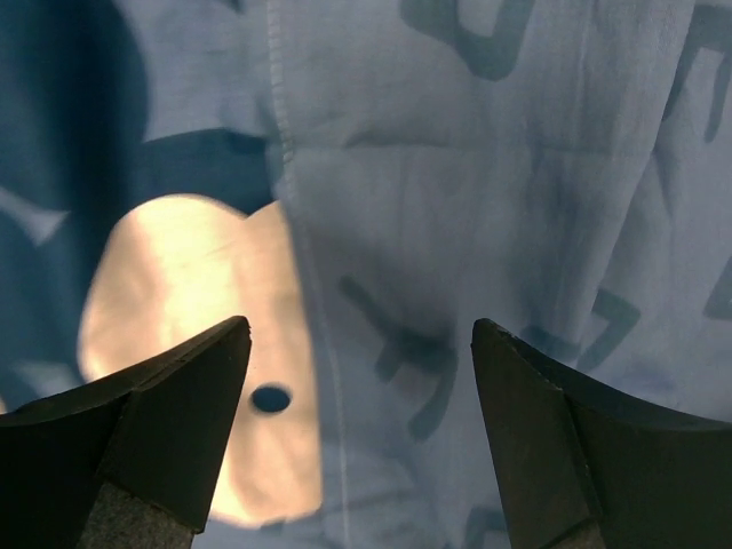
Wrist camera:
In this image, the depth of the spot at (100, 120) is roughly 13.6 centimetres.
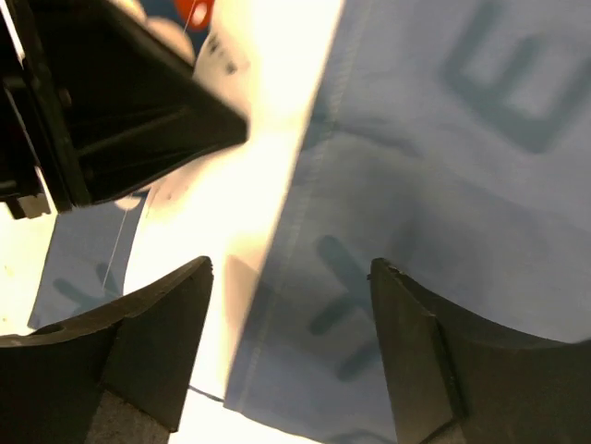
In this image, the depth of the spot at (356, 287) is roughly 16.8 centimetres.
